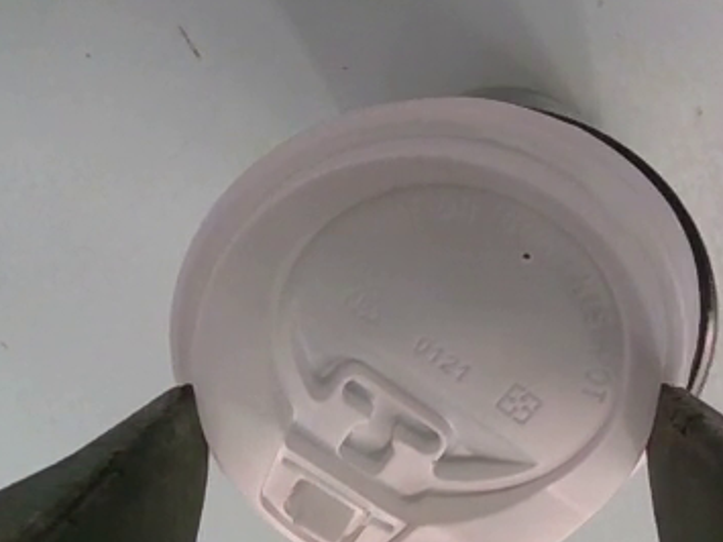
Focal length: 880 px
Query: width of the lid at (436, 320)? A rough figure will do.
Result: 91 millimeters
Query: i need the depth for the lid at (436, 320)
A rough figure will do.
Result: 152 millimeters
